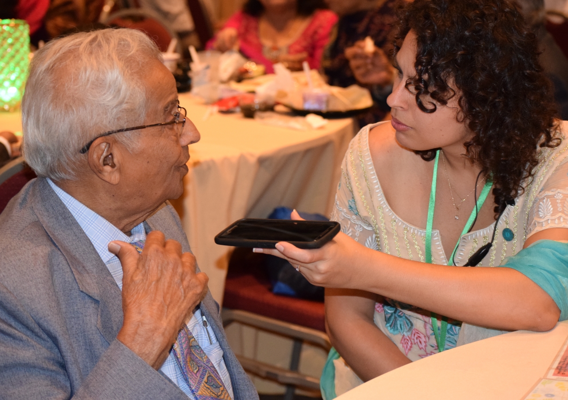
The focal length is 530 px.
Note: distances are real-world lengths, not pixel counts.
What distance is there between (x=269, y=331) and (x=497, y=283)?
153cm

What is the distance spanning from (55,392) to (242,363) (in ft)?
3.86

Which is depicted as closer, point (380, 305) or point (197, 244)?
point (380, 305)

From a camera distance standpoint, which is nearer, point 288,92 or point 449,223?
point 449,223

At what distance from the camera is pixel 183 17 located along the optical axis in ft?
18.3

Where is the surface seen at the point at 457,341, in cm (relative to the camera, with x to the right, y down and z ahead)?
(46, 38, 143)

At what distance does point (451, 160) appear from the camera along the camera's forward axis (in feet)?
4.89

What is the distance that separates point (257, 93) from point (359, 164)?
139 centimetres

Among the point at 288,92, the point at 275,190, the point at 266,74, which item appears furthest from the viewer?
the point at 266,74

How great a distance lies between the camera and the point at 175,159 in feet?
4.13

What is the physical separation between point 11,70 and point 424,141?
1.91m

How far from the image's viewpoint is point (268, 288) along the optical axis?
2055 mm

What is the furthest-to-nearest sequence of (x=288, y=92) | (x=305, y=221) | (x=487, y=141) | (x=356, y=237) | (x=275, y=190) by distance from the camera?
(x=288, y=92) → (x=275, y=190) → (x=356, y=237) → (x=487, y=141) → (x=305, y=221)

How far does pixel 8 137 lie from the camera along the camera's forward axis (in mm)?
1866

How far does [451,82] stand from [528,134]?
9.9 inches

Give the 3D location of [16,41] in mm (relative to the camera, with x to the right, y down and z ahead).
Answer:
(-1155, -686, 2303)

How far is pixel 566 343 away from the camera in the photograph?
1.08 metres

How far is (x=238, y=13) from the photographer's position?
4.45m

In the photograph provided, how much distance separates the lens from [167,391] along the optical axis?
981mm

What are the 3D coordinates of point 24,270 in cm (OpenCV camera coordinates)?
(-48, 13, 100)

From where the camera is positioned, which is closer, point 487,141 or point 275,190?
point 487,141

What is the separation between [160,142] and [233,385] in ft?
2.08

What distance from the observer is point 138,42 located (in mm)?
1185
